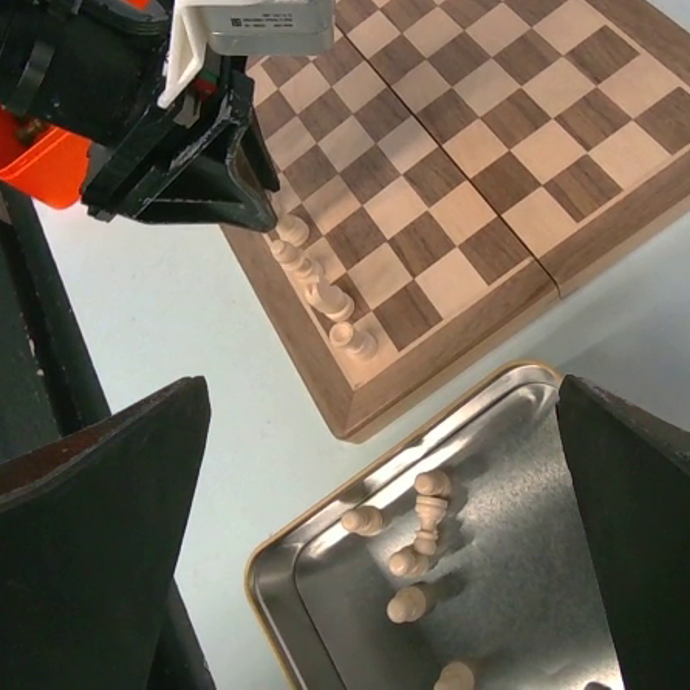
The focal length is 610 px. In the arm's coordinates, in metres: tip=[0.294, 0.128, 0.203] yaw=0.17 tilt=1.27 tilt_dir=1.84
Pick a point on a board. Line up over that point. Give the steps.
Board: at (508, 121)
Going straight down, the gripper lands at: (493, 475)
Offset right in the image ≈ 0.026 m
Offset up in the image ≈ 0.195 m
Image right, in the arm's axes = (cos(yaw), sin(yaw)) = (cos(0.17), sin(0.17)) = (0.986, 0.169)
Image up, in the arm's axes = (-sin(yaw), cos(yaw)) = (-0.169, 0.986)
Move = offset right · image right + offset up · image up = 0.026 · (0.986, 0.169) + 0.195 · (-0.169, 0.986) = (-0.007, 0.197) m
Target = tip + move = (0.294, 0.128) + (-0.007, 0.197) = (0.287, 0.325) m
Distance to move = √((-0.007)² + 0.197²) = 0.197 m
Lined up to begin with (within 0.02 m)? 0.197 ≥ 0.02, so no
